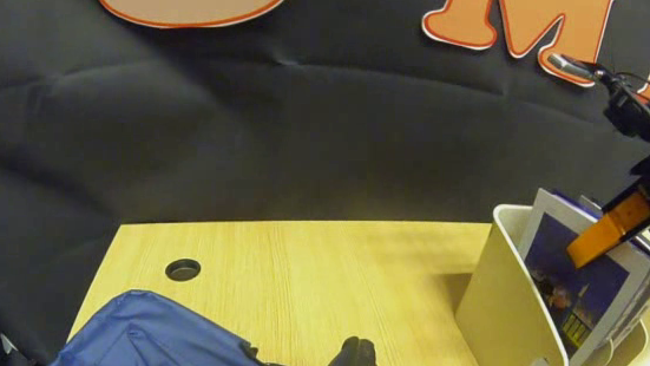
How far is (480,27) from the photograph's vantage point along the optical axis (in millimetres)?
493

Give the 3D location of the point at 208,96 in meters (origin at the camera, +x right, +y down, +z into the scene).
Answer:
(-0.163, -0.151, 0.524)

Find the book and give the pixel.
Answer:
(582,281)

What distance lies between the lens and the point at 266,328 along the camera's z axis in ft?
1.439

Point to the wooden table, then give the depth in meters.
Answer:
(350, 281), 0.553 meters

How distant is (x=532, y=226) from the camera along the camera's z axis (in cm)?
42.1

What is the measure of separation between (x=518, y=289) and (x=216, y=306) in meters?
0.387

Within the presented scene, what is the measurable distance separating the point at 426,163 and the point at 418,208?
120 mm

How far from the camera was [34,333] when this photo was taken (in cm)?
58.8

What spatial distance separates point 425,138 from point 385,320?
34.6cm

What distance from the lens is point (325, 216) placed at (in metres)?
0.712

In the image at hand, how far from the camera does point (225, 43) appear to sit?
0.475 meters

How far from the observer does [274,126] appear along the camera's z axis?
57.6 cm

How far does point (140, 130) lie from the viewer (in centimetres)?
53.2

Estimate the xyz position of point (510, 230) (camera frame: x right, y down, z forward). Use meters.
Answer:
(0.253, 0.059, 0.470)

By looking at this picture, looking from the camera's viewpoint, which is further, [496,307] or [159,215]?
[159,215]

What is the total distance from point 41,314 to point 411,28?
0.903 m

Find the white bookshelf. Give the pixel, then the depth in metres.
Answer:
[505,319], 0.388 metres

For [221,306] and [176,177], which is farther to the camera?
[176,177]
